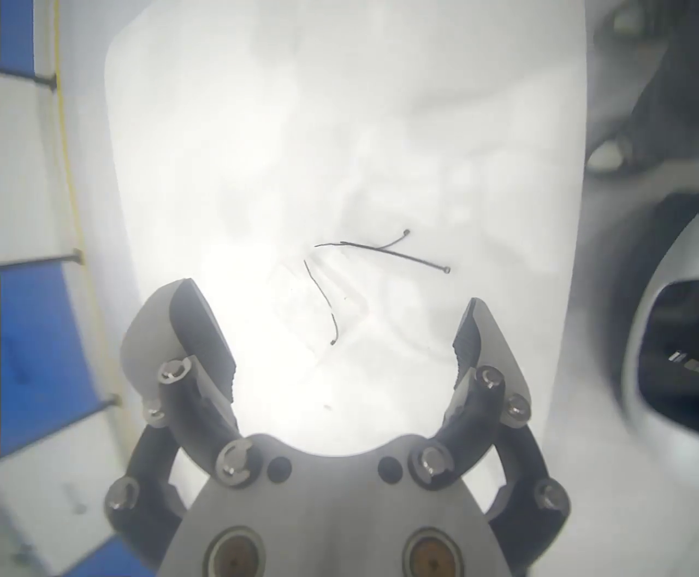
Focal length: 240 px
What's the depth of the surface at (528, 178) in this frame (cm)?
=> About 17cm
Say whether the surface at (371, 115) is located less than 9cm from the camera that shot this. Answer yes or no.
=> No
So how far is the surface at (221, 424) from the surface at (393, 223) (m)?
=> About 0.20m
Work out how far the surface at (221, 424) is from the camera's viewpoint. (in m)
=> About 0.07m
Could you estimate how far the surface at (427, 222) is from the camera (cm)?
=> About 21cm
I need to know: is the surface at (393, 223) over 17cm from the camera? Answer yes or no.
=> Yes
